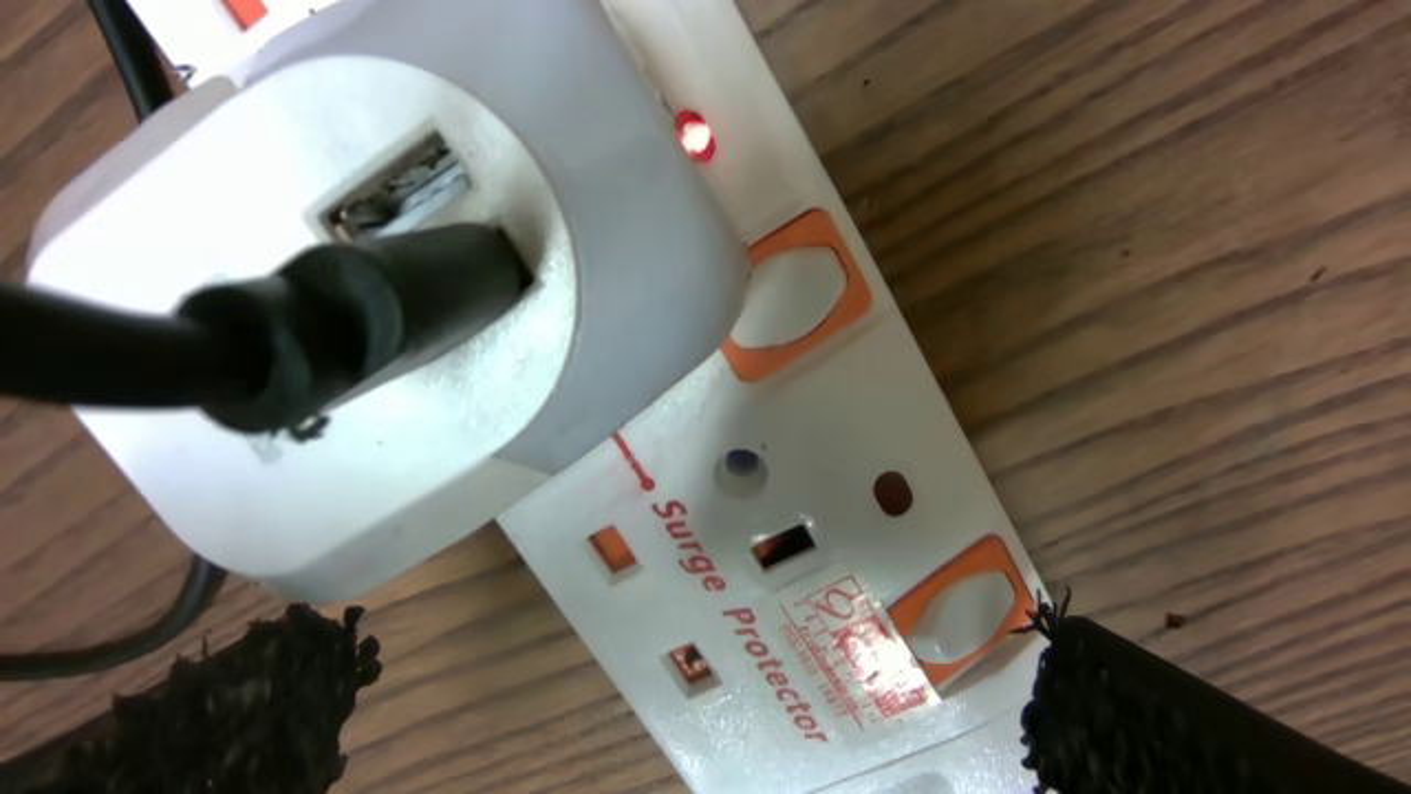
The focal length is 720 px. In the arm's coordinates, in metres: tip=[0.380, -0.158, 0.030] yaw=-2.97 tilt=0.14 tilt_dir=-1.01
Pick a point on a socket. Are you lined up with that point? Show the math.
Socket: pixel (796, 550)
Spot straight below the gripper: (702, 607)
Offset right in the image ≈ 0.014 m
Offset up in the image ≈ 0.011 m
Image right, in the arm's axes = (cos(yaw), sin(yaw)) = (cos(-2.97), sin(-2.97)) = (-0.985, -0.171)
Image up, in the arm's axes = (-sin(yaw), cos(yaw)) = (0.171, -0.985)
Move = offset right · image right + offset up · image up = 0.014 · (-0.985, -0.171) + 0.011 · (0.171, -0.985) = (-0.012, -0.013) m
New position = tip + move = (0.380, -0.158) + (-0.012, -0.013) = (0.368, -0.171) m
Distance to move = √((-0.012)² + (-0.013)²) = 0.018 m
Lined up (within 0.02 m)? 0.018 < 0.02, so yes
